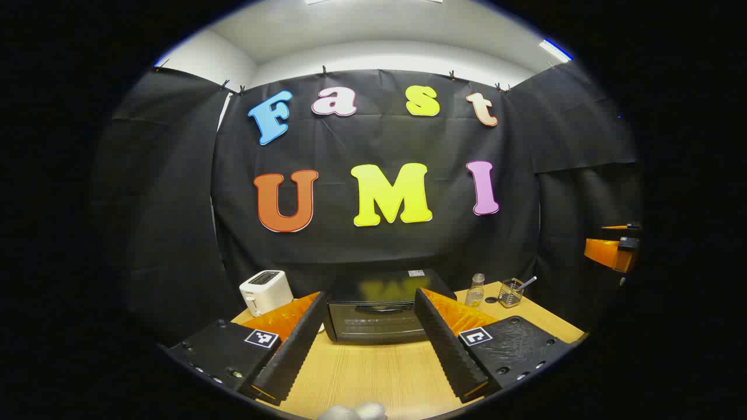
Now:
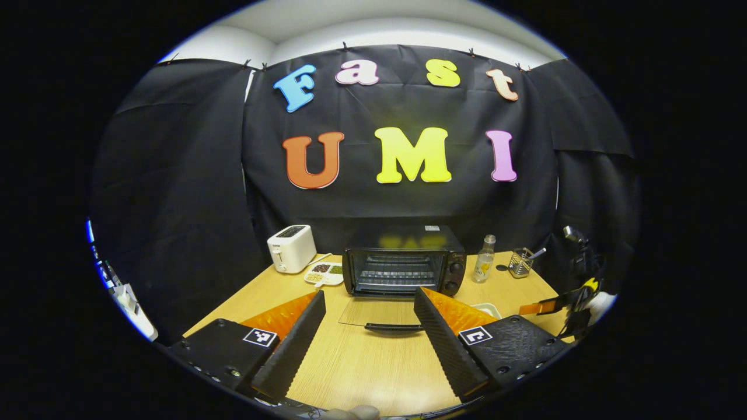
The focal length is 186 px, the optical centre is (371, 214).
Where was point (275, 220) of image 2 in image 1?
[247, 263]
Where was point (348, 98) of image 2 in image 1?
[323, 131]
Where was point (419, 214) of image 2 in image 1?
[400, 257]
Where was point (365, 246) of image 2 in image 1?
[345, 298]
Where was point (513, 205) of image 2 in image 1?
[496, 236]
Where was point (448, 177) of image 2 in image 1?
[429, 216]
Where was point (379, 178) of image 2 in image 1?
[356, 221]
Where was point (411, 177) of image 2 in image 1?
[390, 219]
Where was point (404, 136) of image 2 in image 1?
[381, 174]
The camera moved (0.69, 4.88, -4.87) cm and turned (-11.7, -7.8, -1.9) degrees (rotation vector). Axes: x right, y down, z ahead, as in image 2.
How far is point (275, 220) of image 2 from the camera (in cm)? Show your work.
Same point in image 1: (247, 263)
Lens distortion: too large to triangulate
Estimated depth ≈ 84.3 cm
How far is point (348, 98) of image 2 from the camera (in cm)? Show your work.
Same point in image 1: (323, 131)
Lens distortion: too large to triangulate
Estimated depth ≈ 70.5 cm
